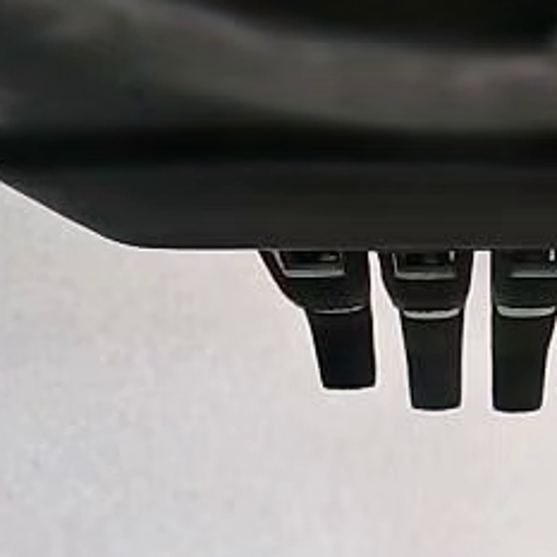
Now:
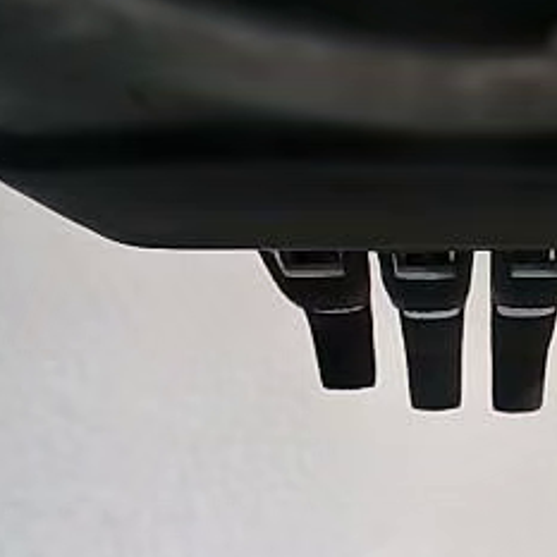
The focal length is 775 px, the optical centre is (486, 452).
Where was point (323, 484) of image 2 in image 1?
[459, 474]
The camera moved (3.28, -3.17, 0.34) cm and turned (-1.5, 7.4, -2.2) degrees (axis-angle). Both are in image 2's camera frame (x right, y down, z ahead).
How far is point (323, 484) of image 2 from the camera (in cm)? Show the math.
In image 1: (459, 474)
Lens distortion: small
With the camera's turn undone = (459, 474) rotated by (1.5, -7.4, 2.2) degrees = (357, 451)
Shift in x = 357 - 323 = 34 px
Pixels from centre = 357 - 486 = -129 px
Depth = (focal length × move right - pixels from centre × move ahead) / shift = (775 × 3.28 - (-129) × 0.34) / 34 = (2542 - (-43.86)) / 34 = 2585.86 / 34 = 76.1 cm
